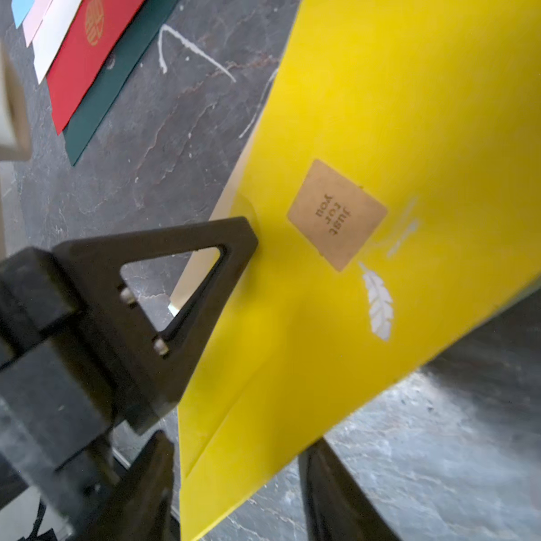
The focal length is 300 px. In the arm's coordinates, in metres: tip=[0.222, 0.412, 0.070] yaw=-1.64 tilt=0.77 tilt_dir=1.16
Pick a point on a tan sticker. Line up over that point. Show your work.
Tan sticker: at (335, 215)
Going straight down, the gripper lands at: (328, 369)
Gap right in the picture ~ 0.003 m
Gap up in the picture ~ 0.064 m
Picture right, in the arm's axes = (cos(yaw), sin(yaw)) = (cos(-1.64), sin(-1.64)) = (-0.069, -0.998)
Picture up, in the arm's axes = (-sin(yaw), cos(yaw)) = (0.998, -0.069)
Move = gap right * picture right + gap up * picture up = 0.003 * (-0.069, -0.998) + 0.064 * (0.998, -0.069) = (0.064, -0.007) m
Target = tip + move = (0.222, 0.412) + (0.064, -0.007) = (0.286, 0.405) m
Length of the move = sqrt(0.064**2 + (-0.007)**2) = 0.064 m
Lined up to begin with (within 0.02 m)? 0.064 >= 0.02, so no
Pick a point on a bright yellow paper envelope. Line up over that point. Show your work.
Bright yellow paper envelope: at (497, 115)
Going straight down, the gripper lands at: (328, 369)
Gap right in the picture ~ 0.046 m
Gap up in the picture ~ 0.090 m
Picture right, in the arm's axes = (cos(yaw), sin(yaw)) = (cos(-1.64), sin(-1.64)) = (-0.069, -0.998)
Picture up, in the arm's axes = (-sin(yaw), cos(yaw)) = (0.998, -0.069)
Move = gap right * picture right + gap up * picture up = 0.046 * (-0.069, -0.998) + 0.090 * (0.998, -0.069) = (0.087, -0.052) m
Target = tip + move = (0.222, 0.412) + (0.087, -0.052) = (0.309, 0.360) m
Length of the move = sqrt(0.087**2 + (-0.052)**2) = 0.101 m
Lined up to begin with (within 0.02 m)? 0.101 >= 0.02, so no
